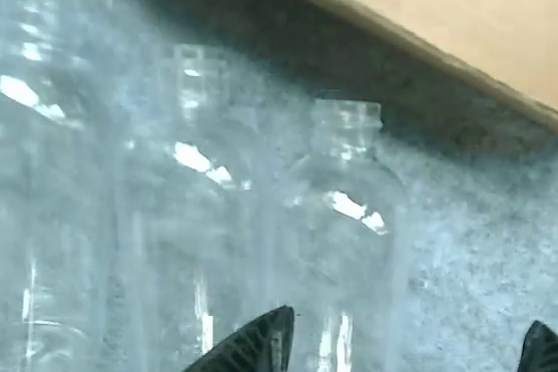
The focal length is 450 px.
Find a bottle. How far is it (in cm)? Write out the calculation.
Pixel: (342, 245)
Opposite edges: (283, 286), (401, 291)
Span in the image = √((401 - 283)² + (291 - 286)²) = 118 px
Physical span ≈ 4.2 cm
Depth = focal length × physical span / span in the image = 450 × 4.2 / 118 = 16.0 cm
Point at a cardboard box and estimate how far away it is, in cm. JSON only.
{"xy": [557, 55], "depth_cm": 13.5}
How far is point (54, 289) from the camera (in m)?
0.162
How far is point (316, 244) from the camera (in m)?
0.156
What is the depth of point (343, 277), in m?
0.159
